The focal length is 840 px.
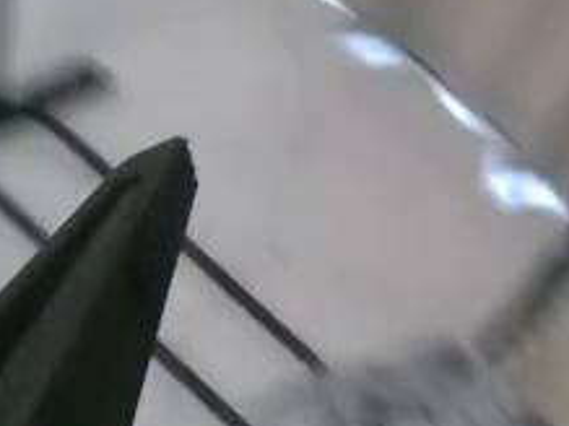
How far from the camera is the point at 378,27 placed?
1650 millimetres

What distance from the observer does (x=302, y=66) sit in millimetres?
1567

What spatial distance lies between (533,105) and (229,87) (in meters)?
0.55

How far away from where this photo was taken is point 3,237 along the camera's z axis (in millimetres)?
1184

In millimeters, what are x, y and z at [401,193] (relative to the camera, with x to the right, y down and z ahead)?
(205, -34, 1438)

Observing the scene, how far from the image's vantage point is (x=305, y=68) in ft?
5.13

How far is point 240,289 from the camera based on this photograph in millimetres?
1228

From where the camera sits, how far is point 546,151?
1.51m

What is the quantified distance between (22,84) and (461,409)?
38.63 inches

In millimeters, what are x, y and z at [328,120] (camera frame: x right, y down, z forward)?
(83, -163, 1493)

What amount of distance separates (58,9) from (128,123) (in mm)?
261

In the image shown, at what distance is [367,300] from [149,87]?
1.639 feet

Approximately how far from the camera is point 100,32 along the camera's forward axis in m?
1.46

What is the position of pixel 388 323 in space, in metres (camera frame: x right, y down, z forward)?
(0.161, 0.166, 1.271)

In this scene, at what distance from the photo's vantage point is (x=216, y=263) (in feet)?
4.07

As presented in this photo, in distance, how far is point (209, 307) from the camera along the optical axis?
120.2 centimetres

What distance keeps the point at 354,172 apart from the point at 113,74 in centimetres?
42.0

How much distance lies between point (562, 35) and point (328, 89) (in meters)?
0.43
